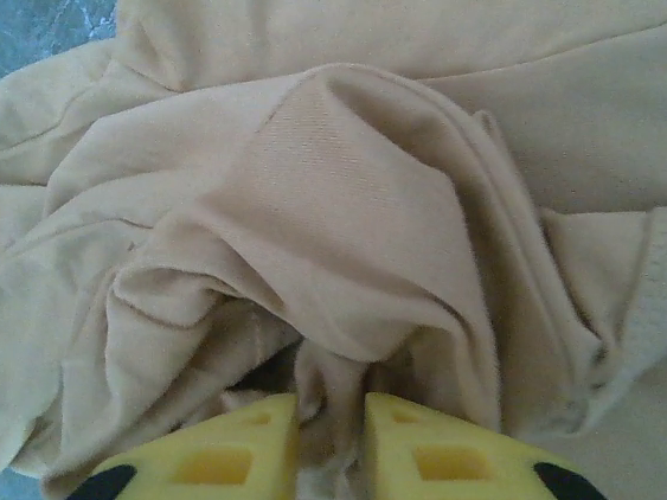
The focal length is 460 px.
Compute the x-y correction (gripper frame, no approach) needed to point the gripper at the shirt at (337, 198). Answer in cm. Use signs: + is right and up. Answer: 0.1, 4.1
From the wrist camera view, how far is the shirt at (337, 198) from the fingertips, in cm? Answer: 4.3
